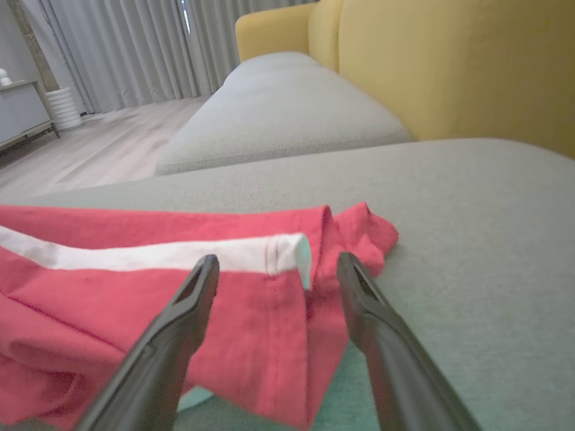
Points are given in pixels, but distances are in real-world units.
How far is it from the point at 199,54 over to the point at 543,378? 3836 millimetres
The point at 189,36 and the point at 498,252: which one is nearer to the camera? the point at 498,252
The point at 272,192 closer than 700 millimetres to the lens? yes
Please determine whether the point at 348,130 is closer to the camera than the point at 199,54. yes
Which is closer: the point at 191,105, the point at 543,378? the point at 543,378
